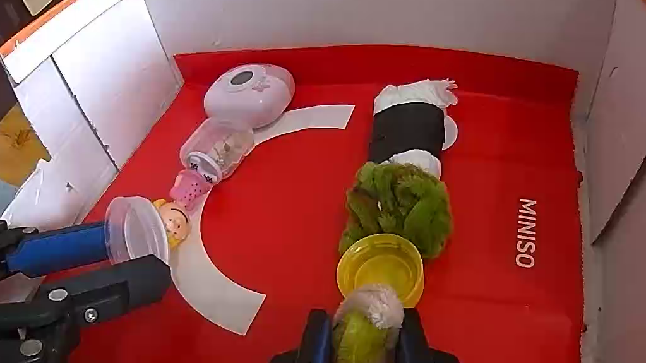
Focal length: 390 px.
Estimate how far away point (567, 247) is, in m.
0.141
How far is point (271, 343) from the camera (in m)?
0.134
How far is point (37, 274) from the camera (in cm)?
12.7
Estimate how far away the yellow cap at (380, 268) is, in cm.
13.6
